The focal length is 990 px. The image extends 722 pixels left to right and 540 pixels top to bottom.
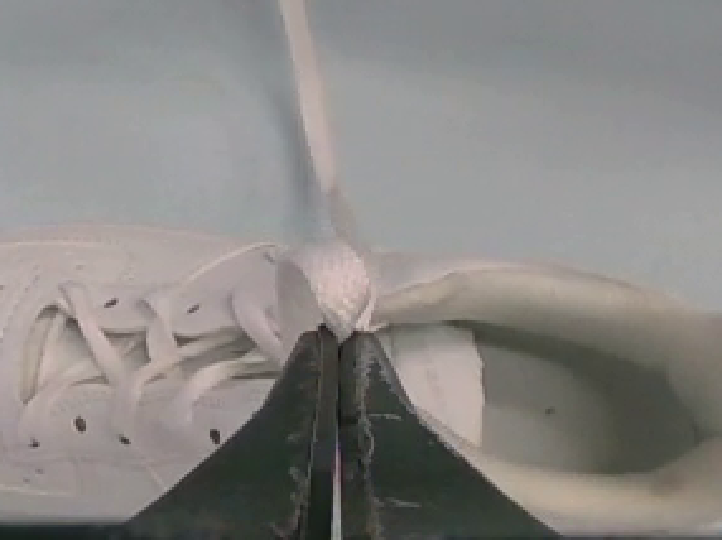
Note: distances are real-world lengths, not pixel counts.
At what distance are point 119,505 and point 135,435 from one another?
0.03 m

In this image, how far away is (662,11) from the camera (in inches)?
15.83

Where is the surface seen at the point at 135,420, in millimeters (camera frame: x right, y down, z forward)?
(-58, 38, 252)

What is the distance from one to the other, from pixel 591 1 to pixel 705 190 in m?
0.09

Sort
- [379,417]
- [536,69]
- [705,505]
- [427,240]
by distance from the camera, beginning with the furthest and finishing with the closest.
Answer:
[536,69] → [427,240] → [705,505] → [379,417]

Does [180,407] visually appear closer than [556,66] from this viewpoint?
Yes

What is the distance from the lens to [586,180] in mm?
376

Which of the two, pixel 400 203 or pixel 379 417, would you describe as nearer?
pixel 379 417

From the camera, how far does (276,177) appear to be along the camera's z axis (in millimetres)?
364

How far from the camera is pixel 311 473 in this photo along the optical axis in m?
0.09

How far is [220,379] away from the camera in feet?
0.80

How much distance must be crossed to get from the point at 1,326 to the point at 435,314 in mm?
120

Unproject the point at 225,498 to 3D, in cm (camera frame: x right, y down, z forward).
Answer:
(-1.2, 2.0, 8.6)

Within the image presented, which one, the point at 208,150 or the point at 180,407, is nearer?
the point at 180,407

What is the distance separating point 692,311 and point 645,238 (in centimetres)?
11.6

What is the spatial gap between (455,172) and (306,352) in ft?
0.79

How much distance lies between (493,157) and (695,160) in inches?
3.15

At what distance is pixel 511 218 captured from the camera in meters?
0.37

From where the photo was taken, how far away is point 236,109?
1.215 ft

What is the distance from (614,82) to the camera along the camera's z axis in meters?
0.39

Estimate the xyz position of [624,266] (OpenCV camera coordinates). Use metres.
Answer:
(0.098, -0.002, 0.367)

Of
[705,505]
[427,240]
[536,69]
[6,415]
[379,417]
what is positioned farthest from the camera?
[536,69]

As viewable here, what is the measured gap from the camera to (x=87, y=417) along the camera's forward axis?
25.8 centimetres
